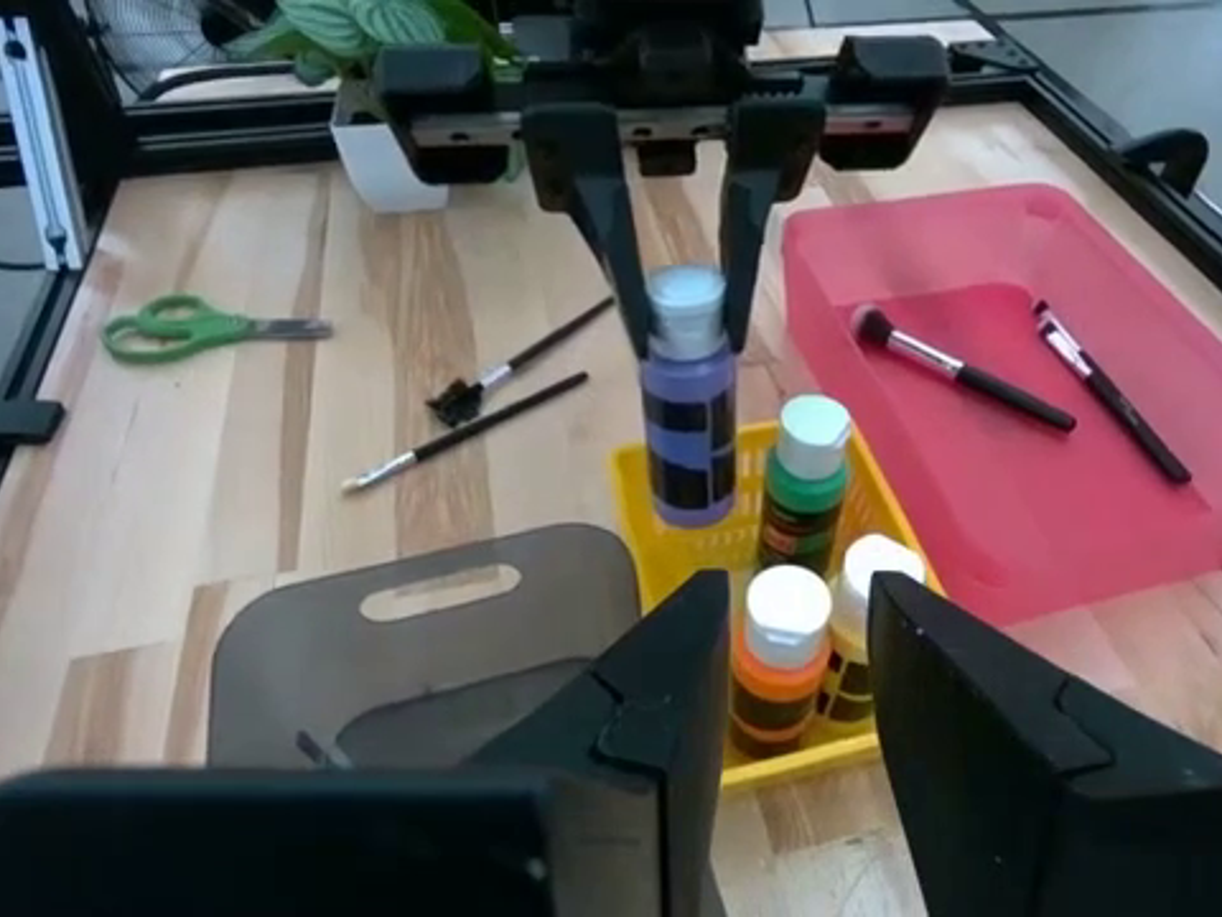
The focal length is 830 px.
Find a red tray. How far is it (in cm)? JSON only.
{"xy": [1055, 523], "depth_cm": 42.0}
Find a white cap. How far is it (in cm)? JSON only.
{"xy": [787, 594], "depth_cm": 26.3}
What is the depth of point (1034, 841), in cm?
6.1
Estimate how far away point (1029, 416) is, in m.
0.471
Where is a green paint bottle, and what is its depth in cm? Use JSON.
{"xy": [805, 492], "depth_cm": 32.6}
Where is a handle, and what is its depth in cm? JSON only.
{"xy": [968, 373], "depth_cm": 47.4}
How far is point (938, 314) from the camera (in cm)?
52.8
